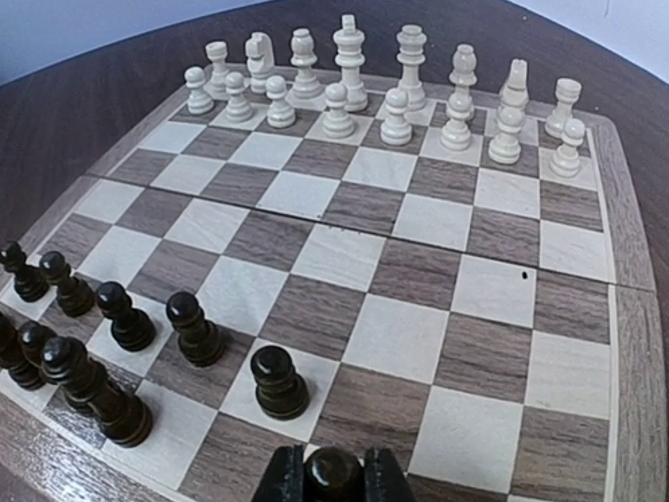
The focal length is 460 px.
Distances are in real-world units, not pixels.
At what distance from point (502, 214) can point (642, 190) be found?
12.5 centimetres

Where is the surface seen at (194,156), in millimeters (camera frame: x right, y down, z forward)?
(-74, -49, 229)

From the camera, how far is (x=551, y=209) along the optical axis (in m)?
0.190

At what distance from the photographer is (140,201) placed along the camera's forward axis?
0.680 ft

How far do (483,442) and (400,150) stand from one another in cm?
14.7

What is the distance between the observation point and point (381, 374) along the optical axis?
143 millimetres

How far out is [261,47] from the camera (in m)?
0.254

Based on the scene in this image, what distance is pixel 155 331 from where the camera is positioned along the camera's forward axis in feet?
0.515

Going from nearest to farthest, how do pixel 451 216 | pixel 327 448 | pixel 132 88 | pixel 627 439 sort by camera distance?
1. pixel 327 448
2. pixel 627 439
3. pixel 451 216
4. pixel 132 88

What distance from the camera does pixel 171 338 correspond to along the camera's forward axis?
155 millimetres

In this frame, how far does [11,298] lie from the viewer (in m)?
0.169

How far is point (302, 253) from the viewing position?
17.9 centimetres

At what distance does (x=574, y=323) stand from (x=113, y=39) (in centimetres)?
58.9

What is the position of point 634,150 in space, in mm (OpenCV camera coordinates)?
(206, -66, 261)

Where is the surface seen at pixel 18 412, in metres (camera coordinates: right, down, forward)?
(-0.116, 0.061, 0.133)

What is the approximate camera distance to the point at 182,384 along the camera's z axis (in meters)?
0.143

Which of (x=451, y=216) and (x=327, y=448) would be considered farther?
(x=451, y=216)

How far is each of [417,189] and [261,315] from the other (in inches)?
3.61

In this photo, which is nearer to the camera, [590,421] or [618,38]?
[590,421]

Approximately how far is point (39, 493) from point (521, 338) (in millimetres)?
172

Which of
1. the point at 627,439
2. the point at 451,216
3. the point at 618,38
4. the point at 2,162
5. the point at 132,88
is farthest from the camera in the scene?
the point at 618,38

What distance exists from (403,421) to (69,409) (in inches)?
4.46
